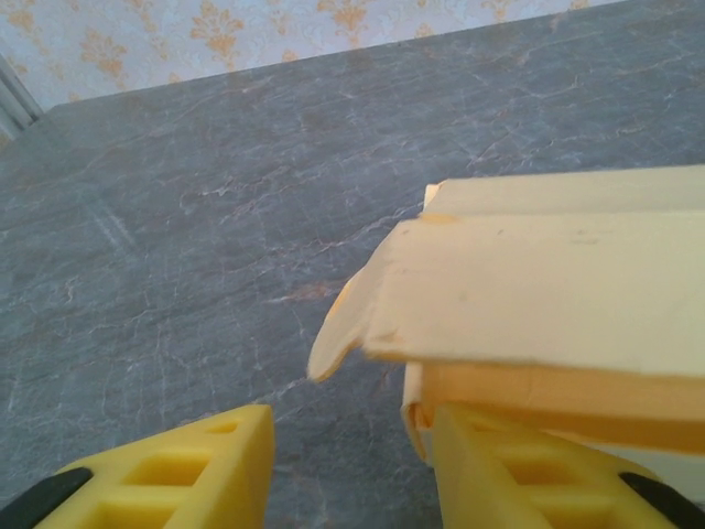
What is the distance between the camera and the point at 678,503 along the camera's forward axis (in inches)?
2.23

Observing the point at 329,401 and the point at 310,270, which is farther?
the point at 310,270

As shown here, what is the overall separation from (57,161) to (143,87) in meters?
0.16

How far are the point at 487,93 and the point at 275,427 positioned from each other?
26.8 centimetres

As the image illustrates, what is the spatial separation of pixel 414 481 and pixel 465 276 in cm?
9.9

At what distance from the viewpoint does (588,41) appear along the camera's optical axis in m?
0.33

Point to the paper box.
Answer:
[551,285]

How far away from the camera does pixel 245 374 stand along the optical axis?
189mm

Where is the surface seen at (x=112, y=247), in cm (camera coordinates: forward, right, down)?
(27.9, -15.2, -1.2)

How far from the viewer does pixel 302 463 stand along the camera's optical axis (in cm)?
15.6

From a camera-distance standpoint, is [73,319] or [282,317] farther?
[73,319]

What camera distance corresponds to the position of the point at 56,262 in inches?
11.07

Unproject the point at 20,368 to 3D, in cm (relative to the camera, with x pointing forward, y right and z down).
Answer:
(22.1, -16.9, 5.3)

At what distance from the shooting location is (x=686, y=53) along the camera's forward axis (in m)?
0.29

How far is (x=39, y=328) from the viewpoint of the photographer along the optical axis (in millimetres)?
239

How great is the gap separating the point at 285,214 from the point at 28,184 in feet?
0.89

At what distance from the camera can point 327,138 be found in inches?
12.39
